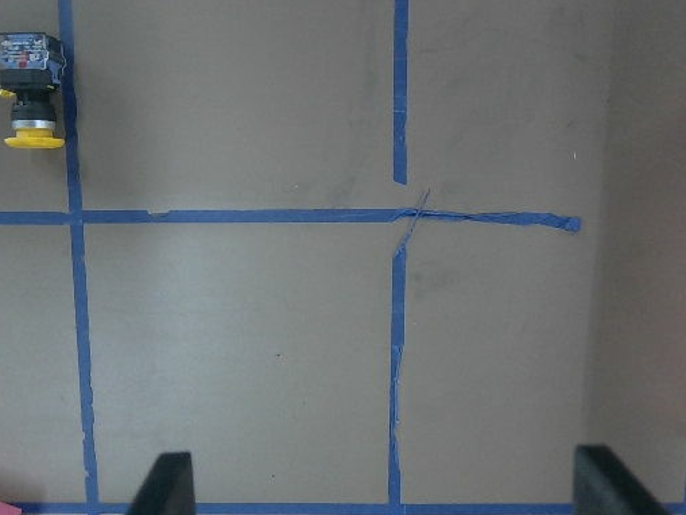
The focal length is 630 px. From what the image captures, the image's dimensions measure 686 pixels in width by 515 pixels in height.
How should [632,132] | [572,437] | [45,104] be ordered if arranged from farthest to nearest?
[572,437], [632,132], [45,104]

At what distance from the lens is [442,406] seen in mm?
492

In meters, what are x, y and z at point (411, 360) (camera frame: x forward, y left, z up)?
(0.485, -0.053, -0.079)

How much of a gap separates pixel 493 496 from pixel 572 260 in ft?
0.648

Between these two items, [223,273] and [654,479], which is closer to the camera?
[223,273]

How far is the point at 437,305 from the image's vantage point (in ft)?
1.568

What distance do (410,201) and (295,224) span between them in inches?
3.42

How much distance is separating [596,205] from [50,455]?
0.464 m

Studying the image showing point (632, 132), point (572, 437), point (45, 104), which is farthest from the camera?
point (572, 437)

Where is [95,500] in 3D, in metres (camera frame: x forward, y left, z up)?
(0.504, 0.199, -0.195)

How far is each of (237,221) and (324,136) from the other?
0.090m

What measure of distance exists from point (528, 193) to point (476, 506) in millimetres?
251

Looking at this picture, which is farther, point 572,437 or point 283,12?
point 572,437

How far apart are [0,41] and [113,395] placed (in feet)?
0.888

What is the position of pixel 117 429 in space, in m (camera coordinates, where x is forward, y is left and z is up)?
(0.494, 0.177, -0.135)

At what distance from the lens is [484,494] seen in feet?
1.656

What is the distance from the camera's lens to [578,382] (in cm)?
48.9

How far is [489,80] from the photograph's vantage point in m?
0.449

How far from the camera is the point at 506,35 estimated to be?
1.454 feet

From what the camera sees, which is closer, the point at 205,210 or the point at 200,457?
the point at 205,210

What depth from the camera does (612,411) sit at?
49.3 centimetres

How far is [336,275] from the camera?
1.553ft

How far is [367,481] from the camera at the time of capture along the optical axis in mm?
503
